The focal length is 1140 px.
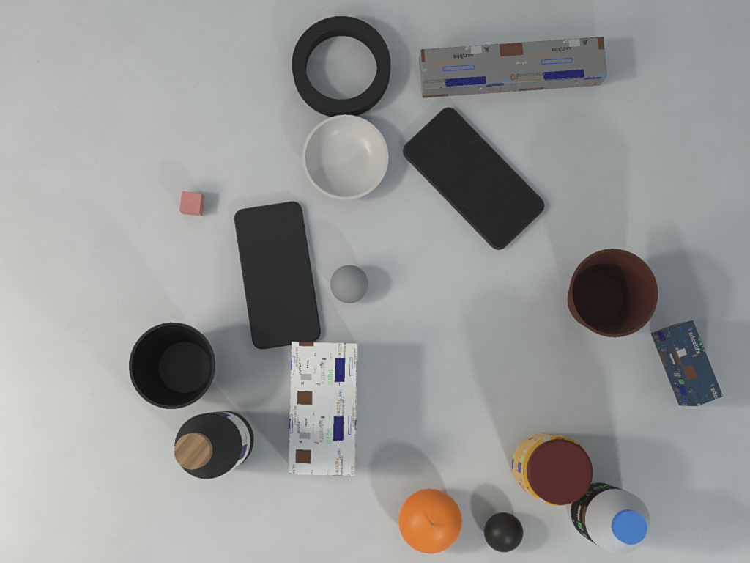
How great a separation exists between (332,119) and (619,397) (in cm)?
41.9

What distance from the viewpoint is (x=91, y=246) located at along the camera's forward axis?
1.205 metres

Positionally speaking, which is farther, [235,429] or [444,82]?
[444,82]

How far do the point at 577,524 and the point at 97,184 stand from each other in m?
0.610

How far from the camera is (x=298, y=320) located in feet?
3.910

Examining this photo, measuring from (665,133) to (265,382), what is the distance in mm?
502

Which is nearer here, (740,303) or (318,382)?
(318,382)

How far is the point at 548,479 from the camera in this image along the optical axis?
1.081m

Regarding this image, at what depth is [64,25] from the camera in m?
1.228

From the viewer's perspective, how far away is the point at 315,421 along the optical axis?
111.5 centimetres

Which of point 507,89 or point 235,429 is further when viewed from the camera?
point 507,89

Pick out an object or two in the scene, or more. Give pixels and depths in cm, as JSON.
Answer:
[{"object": "cup", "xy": [613, 293], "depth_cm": 120.2}, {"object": "box", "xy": [686, 364], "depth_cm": 113.2}]

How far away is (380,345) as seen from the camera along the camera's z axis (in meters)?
1.198

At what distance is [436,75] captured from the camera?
1.189 metres

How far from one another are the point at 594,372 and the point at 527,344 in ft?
0.248

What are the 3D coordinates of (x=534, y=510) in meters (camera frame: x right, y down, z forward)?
(0.165, 0.237, 1.184)

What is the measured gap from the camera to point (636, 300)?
1.165 meters

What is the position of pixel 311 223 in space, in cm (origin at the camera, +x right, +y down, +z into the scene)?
(-6.7, -6.2, 121.0)
